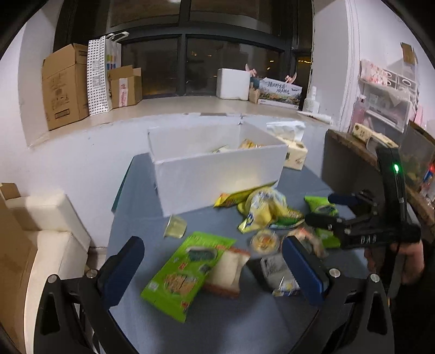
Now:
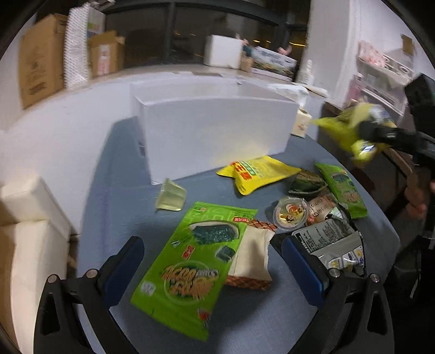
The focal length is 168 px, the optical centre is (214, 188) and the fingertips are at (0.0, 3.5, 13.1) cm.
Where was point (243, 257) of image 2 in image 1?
[219, 272]
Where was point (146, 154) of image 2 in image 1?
[159, 194]
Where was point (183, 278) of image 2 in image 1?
[176, 282]
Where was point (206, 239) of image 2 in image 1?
[195, 258]
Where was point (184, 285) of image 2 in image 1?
[176, 286]
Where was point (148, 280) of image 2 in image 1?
[154, 282]
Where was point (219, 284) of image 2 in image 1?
[198, 287]
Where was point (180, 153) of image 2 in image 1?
[184, 195]
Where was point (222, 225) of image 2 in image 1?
[207, 250]
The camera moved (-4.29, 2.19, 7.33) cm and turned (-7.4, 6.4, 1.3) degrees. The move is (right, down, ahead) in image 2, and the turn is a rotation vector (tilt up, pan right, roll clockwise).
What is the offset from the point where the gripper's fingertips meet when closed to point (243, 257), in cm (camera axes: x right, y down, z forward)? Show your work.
Same point in image 1: (219, 272)
Lens distortion: small
With the camera's turn undone = (219, 272) rotated by (7.4, -6.4, -1.3) degrees = (202, 247)
Disparity in x = 202 − 243 = -41 px
Pixels from centre = 202 − 214 = -12 px
Depth = (focal length × move right − pixels from centre × move ahead) ÷ disparity = (168 × (-4.29) − (-12) × 7.33) ÷ (-41) = (-720.72 − (-87.96)) ÷ (-41) = -632.76 ÷ (-41) = 15.4 cm
Right of the camera ≈ 2.9 cm
Down from the camera ≈ 6.8 cm
Offset = (right, down, depth) − fingertips = (2.9, 6.8, 15.4) − (0.0, 3.5, 13.1) = (2.9, 3.3, 2.3) cm
If I closed now, would that point be between the fingertips? no
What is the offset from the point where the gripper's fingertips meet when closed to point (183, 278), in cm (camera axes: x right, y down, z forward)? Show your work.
Same point in image 1: (176, 282)
Lens distortion: too large to triangulate
Depth ≈ 12.6 cm
Right of the camera ≈ -2.7 cm
Down from the camera ≈ 7.7 cm
Offset = (right, down, depth) − fingertips = (-2.7, 7.7, 12.6) − (0.0, 3.5, 13.1) = (-2.7, 4.2, -0.5) cm
If I closed now, would that point be between the fingertips? no
